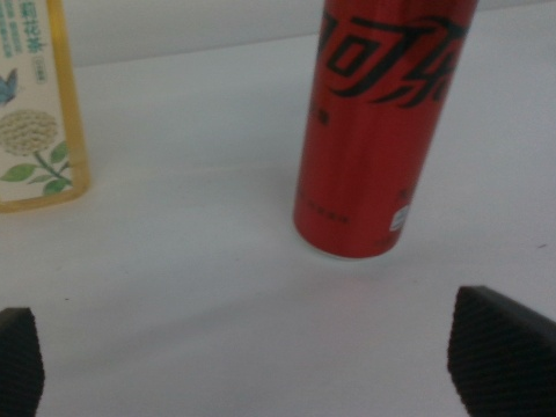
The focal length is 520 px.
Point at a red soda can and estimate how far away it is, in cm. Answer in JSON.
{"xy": [389, 39], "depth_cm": 18.3}
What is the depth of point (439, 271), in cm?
25.6
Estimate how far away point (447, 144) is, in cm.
33.9
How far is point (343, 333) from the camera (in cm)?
22.8
